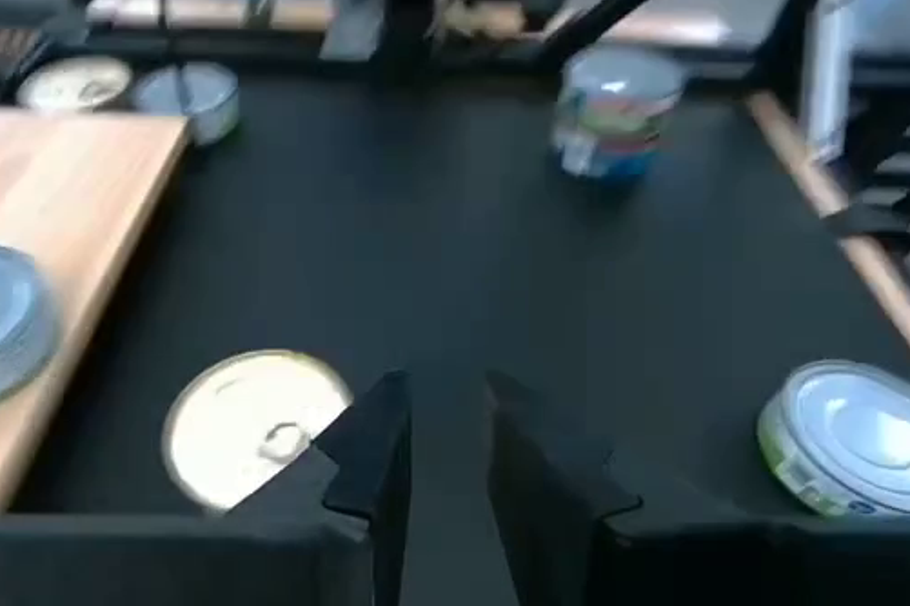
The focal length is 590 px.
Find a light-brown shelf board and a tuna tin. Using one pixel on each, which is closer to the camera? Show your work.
Light-brown shelf board: at (13, 178), depth ≈ 39.9 cm
Tuna tin: at (79, 82), depth ≈ 50.1 cm
Comparison: 39.9 < 50.1
Closer to the camera: light-brown shelf board
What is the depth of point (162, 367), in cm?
35.2
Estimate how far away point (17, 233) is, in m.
0.36
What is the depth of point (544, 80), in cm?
60.1
